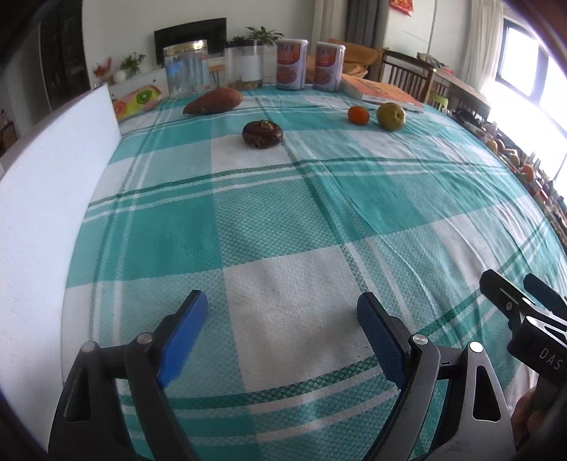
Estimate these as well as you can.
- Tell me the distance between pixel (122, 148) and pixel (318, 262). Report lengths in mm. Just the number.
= 299
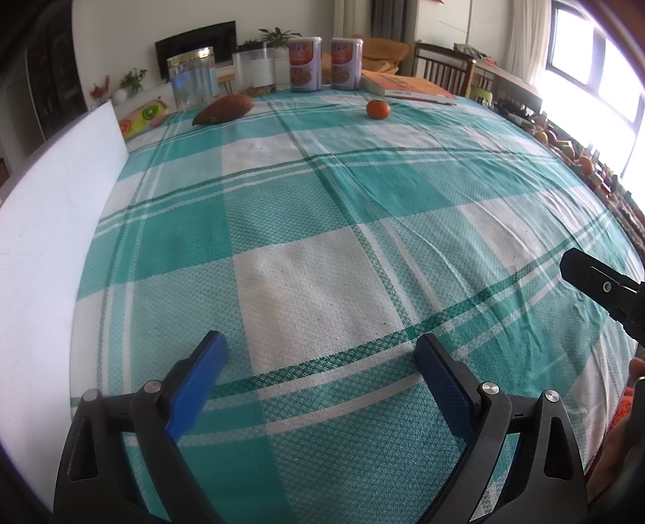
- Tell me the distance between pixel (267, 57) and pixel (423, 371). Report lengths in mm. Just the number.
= 527
